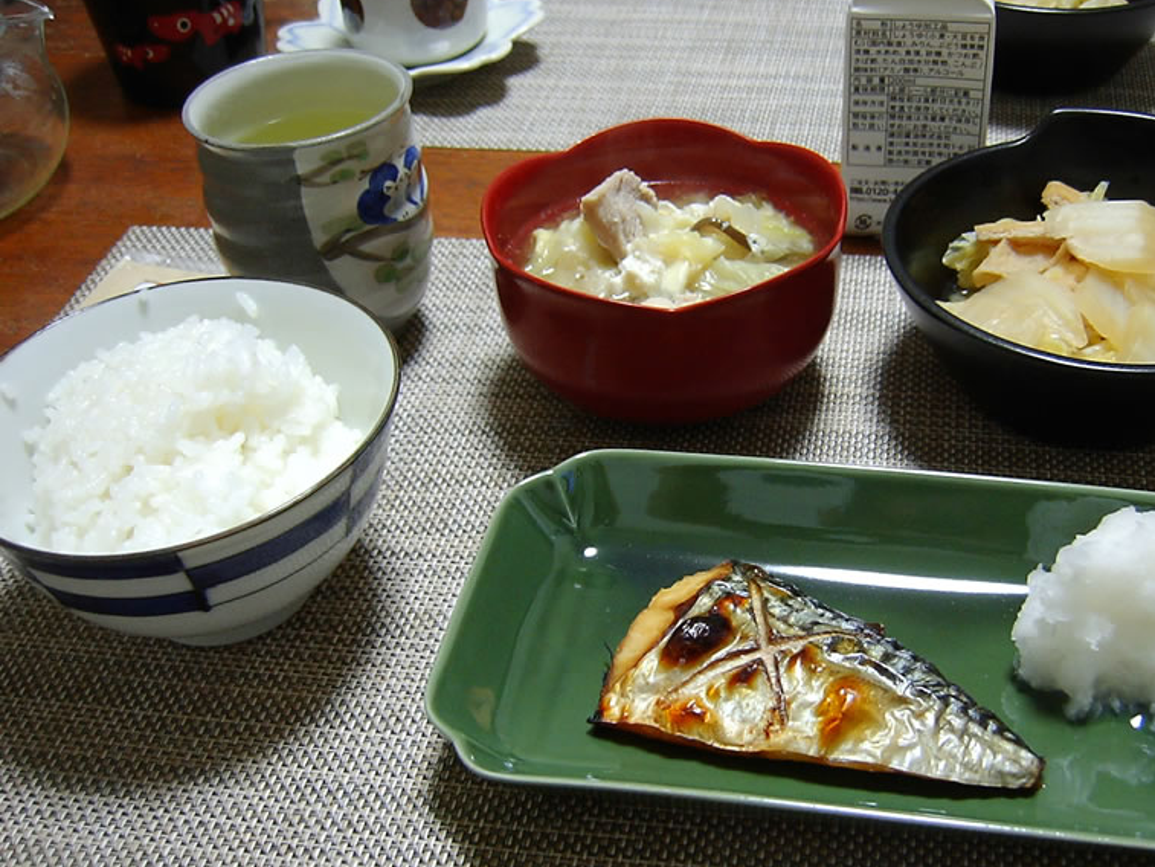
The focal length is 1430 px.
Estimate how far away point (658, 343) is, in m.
0.441
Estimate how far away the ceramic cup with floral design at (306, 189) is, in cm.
46.8
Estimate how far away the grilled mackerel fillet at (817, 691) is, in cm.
35.8
